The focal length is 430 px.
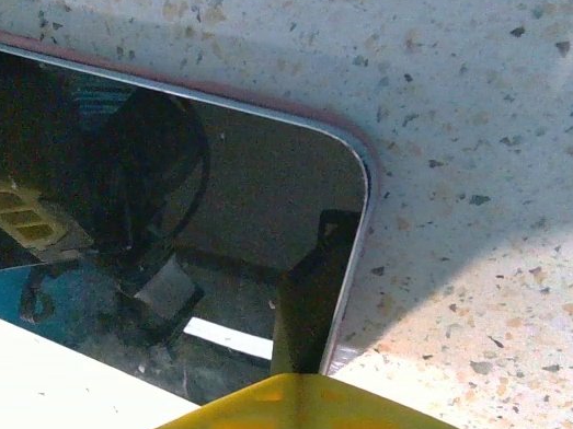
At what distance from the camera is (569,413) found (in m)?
0.092

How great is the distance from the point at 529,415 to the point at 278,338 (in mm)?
61

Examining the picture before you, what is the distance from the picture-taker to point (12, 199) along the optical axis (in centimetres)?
10.7

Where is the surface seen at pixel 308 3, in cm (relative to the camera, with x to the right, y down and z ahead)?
(0.5, -4.3, 8.9)

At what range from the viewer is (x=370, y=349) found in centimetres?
10.2

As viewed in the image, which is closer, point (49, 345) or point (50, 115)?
point (50, 115)

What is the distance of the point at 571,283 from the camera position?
0.086 m

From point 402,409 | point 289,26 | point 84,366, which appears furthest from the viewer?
point 84,366

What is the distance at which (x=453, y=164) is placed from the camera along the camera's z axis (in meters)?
0.088

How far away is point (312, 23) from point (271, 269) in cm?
5.3

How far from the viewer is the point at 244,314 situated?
10.3 centimetres

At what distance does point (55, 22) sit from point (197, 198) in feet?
0.186

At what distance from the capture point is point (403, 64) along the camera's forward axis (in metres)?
0.087

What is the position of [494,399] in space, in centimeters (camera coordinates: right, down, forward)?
(4.8, 4.3, 9.6)

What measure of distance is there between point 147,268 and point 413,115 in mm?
72

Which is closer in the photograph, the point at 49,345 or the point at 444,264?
the point at 444,264

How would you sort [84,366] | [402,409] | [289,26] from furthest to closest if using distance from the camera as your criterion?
[84,366], [289,26], [402,409]

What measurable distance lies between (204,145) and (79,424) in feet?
0.350

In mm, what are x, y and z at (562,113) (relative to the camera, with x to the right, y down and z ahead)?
(52, -19, 80)

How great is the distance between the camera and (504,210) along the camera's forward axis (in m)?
0.087

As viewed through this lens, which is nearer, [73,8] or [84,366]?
[73,8]

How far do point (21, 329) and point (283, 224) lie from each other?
0.099 metres

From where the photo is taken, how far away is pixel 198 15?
9.6cm
